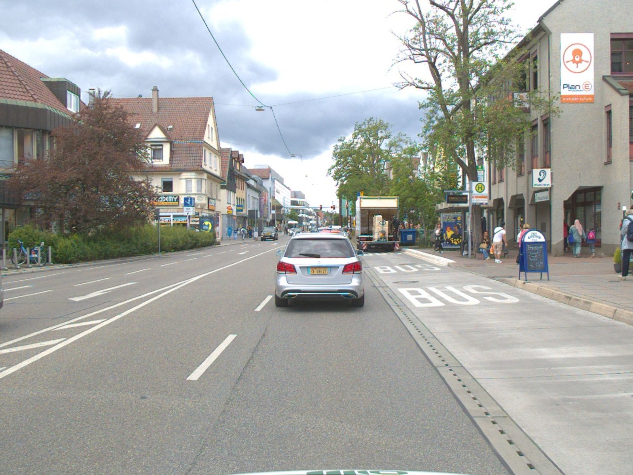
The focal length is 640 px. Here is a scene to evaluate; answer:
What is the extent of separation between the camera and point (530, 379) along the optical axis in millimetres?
6570

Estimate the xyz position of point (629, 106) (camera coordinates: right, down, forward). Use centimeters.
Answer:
(1334, -534, 2707)

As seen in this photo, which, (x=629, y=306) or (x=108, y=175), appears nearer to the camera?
(x=629, y=306)

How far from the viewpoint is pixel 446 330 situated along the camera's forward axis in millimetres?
9872

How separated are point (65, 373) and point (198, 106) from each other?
2607 inches

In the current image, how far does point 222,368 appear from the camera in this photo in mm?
7273

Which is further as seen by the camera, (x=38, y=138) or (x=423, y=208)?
(x=423, y=208)

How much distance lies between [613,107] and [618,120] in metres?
0.79

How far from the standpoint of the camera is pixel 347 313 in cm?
1191

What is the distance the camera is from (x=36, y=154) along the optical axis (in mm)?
36635

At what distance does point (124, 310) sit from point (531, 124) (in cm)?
2147

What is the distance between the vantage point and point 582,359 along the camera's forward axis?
7.27m

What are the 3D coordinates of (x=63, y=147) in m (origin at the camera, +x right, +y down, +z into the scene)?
(-13.10, -4.45, 33.15)

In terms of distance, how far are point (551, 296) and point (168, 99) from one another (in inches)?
2521

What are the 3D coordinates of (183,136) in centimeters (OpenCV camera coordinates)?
(-1385, -1007, 6686)

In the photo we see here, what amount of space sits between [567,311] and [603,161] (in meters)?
20.2

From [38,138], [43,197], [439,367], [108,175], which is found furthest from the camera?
[38,138]

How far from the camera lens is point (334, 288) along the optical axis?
1183 centimetres

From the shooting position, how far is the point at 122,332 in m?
9.63

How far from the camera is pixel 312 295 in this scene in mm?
11874

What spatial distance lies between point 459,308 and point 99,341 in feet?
22.3

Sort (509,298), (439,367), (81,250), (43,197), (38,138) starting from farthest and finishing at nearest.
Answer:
(38,138) > (43,197) > (81,250) > (509,298) > (439,367)

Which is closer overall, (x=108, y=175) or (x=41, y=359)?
(x=41, y=359)
